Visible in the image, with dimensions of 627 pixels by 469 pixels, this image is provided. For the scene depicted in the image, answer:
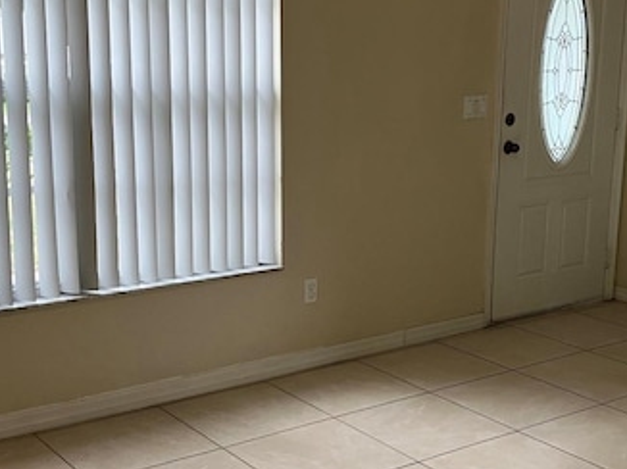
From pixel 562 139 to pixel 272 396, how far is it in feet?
7.30

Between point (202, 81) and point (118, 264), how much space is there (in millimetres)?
792

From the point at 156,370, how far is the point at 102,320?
1.10 feet

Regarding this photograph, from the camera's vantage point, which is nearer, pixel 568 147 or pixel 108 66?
pixel 108 66

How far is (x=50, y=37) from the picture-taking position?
3661mm

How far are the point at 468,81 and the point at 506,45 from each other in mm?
298

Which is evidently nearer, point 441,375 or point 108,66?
point 108,66

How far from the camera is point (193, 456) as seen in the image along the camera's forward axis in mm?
3626

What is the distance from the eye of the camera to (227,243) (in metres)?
4.23

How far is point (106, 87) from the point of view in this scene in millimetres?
3785

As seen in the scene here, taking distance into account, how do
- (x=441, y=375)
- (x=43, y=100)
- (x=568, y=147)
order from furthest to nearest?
(x=568, y=147)
(x=441, y=375)
(x=43, y=100)

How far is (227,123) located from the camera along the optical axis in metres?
4.13

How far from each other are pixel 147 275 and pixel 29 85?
87 cm

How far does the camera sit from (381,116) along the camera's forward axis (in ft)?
15.0

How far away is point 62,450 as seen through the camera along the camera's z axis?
12.1ft

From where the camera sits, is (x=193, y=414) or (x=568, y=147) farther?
(x=568, y=147)

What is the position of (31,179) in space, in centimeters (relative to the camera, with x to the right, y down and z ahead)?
(-102, -20, 370)

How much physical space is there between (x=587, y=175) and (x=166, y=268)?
2.57 metres

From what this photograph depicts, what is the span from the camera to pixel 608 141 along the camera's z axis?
5.55m

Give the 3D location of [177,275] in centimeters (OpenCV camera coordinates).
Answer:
(-55, 17, 413)

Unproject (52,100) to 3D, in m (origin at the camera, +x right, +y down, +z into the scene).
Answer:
(-0.94, -0.48, 3.70)

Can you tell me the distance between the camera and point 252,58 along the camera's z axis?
4145 millimetres

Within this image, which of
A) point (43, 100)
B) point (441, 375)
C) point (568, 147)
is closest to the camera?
point (43, 100)
